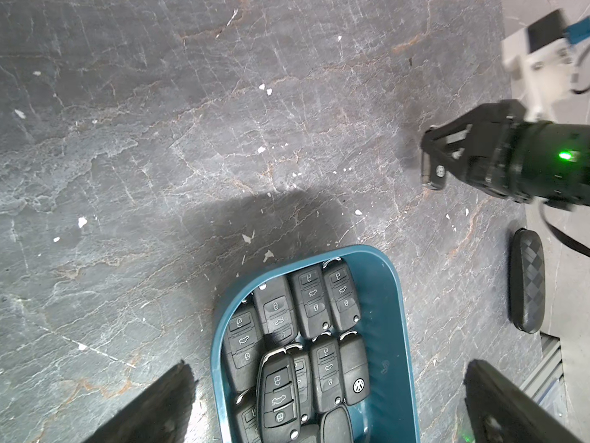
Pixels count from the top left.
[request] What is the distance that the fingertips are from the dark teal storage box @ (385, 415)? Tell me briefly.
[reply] It measures 24.9 cm.
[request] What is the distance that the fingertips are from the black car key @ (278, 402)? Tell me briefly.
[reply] It measures 15.6 cm.
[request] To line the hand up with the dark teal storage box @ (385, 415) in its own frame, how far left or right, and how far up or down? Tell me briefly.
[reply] Shift 5.8 cm to the right and 21.3 cm down.
